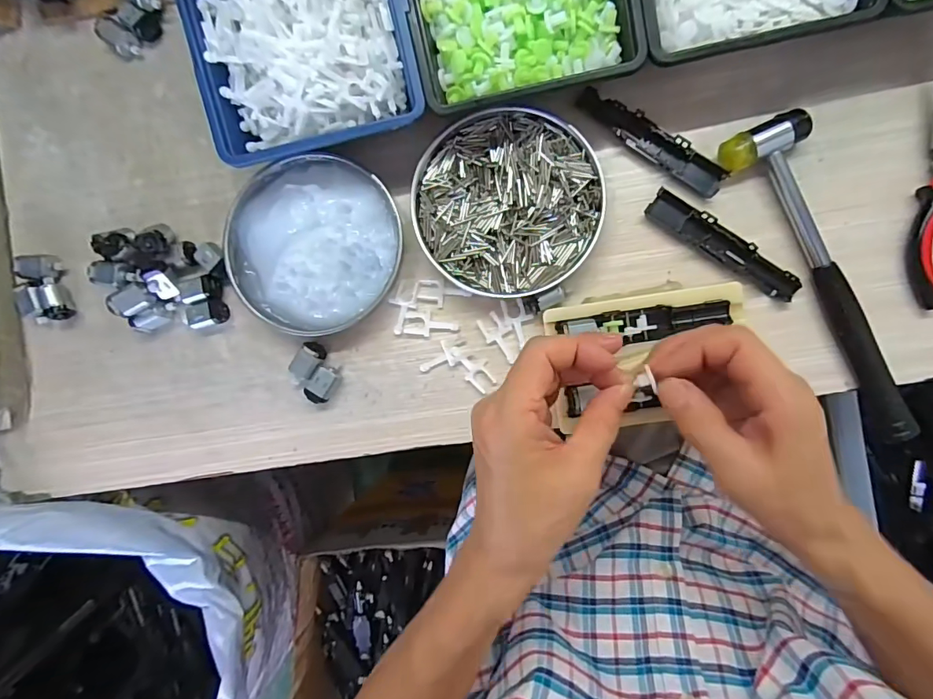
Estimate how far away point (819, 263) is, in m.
0.31
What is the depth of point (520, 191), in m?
0.32
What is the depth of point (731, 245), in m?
0.33
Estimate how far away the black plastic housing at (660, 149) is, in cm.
33.9
